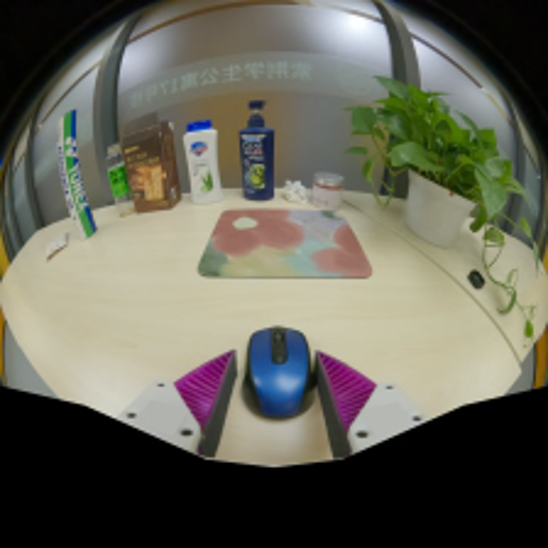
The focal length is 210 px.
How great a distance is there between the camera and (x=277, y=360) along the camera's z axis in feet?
0.527

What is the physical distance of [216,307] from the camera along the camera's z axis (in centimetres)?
25.0

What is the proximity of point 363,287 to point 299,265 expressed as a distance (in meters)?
0.095

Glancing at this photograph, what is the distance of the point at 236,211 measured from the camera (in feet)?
1.425

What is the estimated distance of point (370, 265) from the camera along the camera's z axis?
1.008 ft

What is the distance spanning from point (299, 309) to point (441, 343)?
7.76 inches

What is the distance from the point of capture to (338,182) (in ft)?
1.342

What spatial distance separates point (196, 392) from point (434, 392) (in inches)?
9.23

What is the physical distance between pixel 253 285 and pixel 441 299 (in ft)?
0.948

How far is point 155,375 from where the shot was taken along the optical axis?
178mm

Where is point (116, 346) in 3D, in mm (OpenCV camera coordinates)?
(-194, 89, 196)

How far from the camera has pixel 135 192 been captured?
0.429 m

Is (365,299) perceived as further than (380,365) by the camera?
Yes

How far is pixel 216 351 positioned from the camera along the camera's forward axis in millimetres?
207

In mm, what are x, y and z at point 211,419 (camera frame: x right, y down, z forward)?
(-30, 69, 80)

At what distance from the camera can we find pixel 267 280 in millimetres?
286

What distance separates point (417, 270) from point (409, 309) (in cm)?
9.8

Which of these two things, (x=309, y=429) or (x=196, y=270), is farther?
(x=196, y=270)

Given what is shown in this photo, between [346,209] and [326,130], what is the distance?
0.907 ft

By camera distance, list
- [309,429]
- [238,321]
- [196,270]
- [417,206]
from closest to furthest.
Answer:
[309,429] < [238,321] < [196,270] < [417,206]

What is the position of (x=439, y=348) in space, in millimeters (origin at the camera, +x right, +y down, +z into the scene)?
(206, 94, 194)

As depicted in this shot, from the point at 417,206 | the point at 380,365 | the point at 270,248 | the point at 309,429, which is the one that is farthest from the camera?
the point at 417,206

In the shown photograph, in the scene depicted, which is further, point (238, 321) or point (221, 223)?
point (221, 223)
